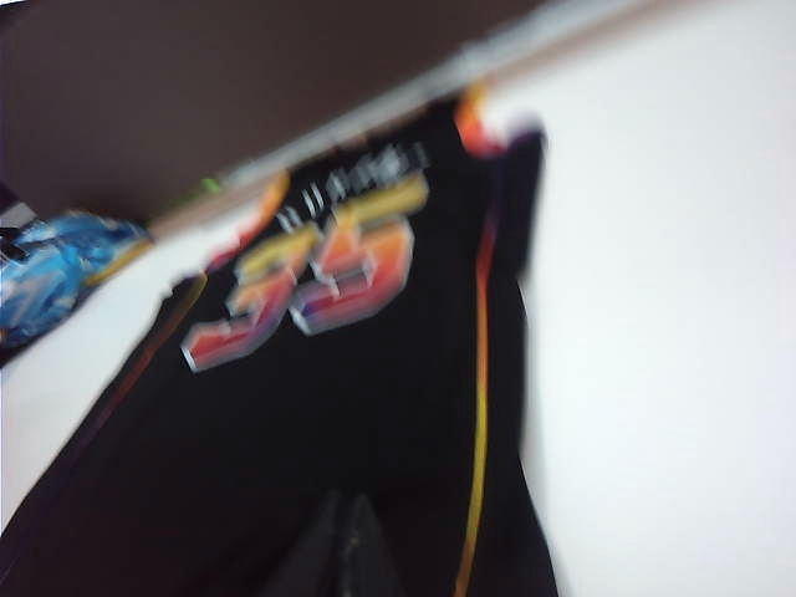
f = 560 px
**Question:** From the fingertips, how far forward (along the gripper axis) is the basketball jersey at (x=338, y=366)?
**Answer:** ~8.6in

**Question:** Left or right: where is the basketball jersey at (x=338, y=366) relative to the jaws?
**Answer:** left

